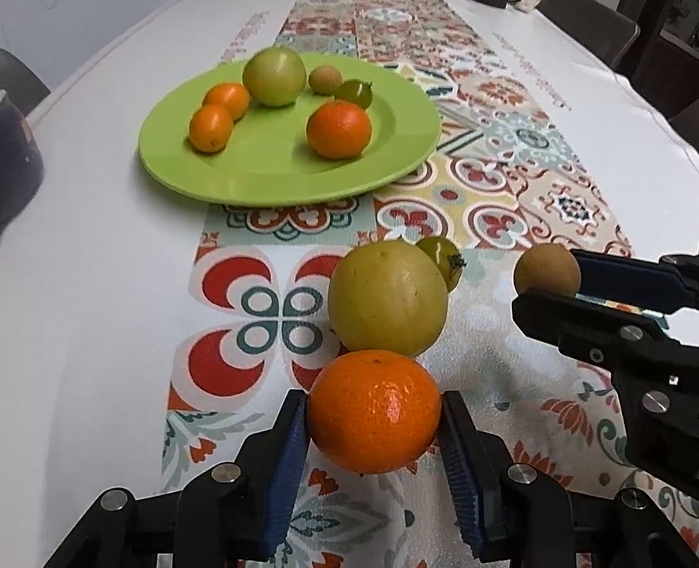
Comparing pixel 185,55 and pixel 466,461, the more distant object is pixel 185,55.
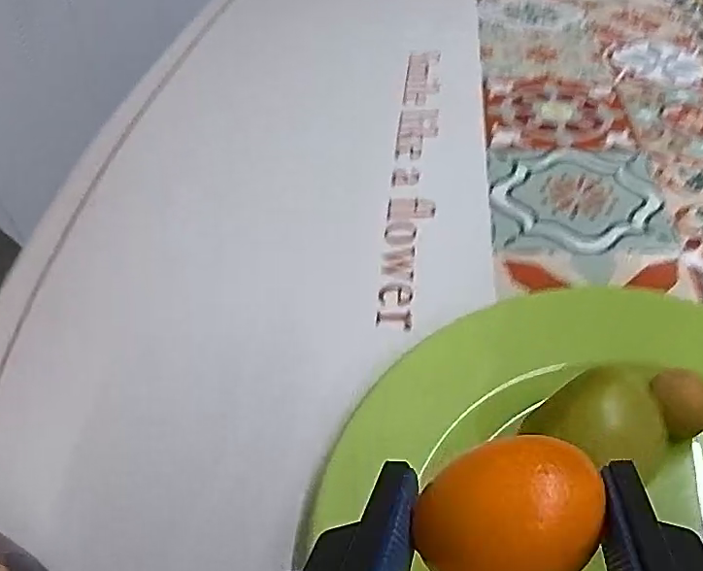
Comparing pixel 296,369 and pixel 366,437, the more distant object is pixel 296,369.
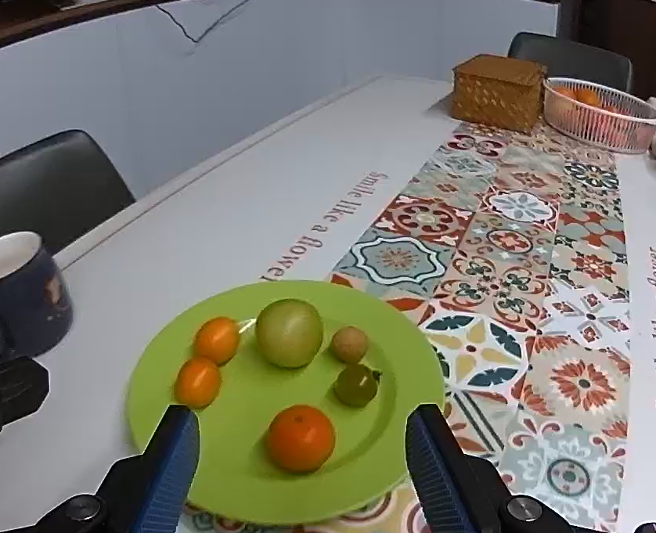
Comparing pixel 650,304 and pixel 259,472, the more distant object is pixel 650,304.
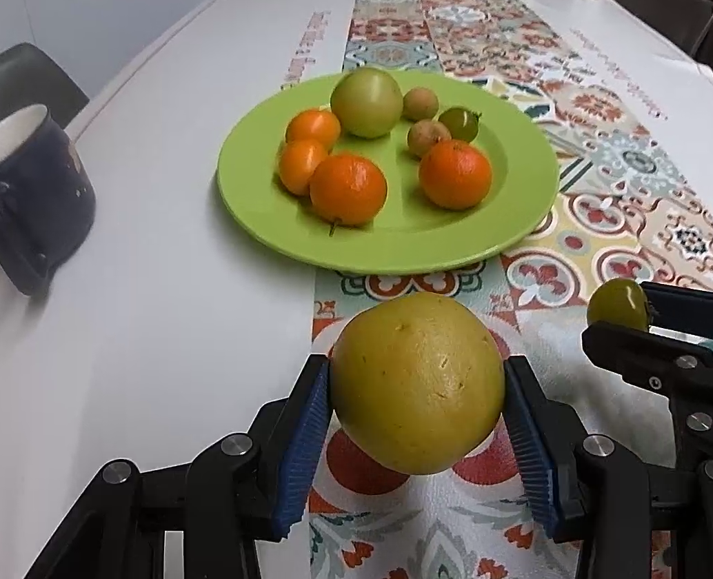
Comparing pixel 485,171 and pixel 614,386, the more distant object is pixel 485,171.
